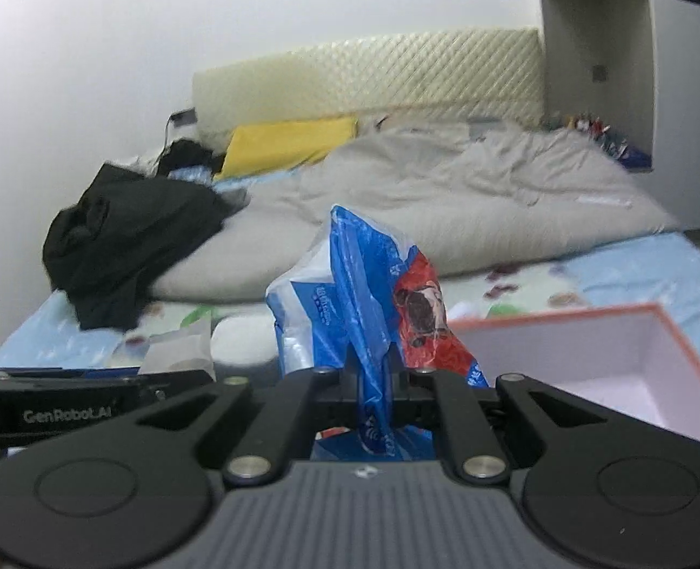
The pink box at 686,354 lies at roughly 324 mm from the camera.
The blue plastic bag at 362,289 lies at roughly 149 mm from the camera.
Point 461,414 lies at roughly 75 mm from the camera.
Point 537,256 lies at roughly 730 mm from the camera.
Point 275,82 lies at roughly 1806 mm from the camera.
